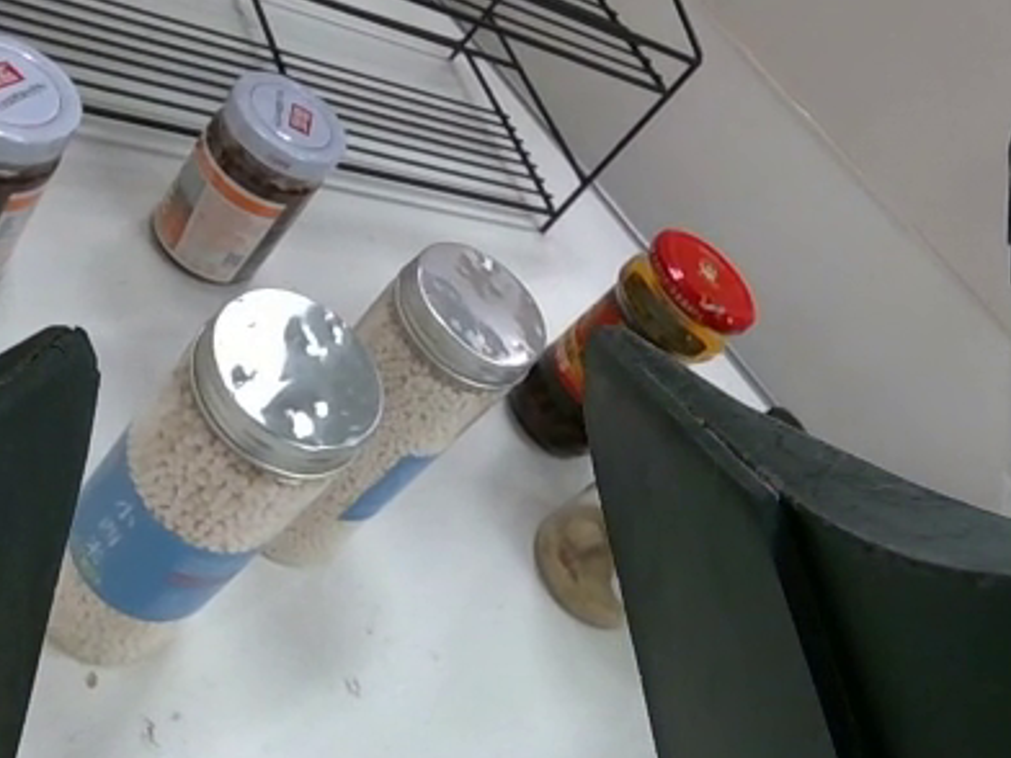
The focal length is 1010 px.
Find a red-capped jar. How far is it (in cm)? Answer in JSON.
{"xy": [682, 297], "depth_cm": 49.8}
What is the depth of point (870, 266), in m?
0.782
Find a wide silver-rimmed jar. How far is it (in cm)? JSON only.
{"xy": [269, 403], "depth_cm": 27.2}
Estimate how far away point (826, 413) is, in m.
0.817
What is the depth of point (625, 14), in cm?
90.6
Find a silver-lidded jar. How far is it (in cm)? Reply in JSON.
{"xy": [452, 336], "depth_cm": 34.1}
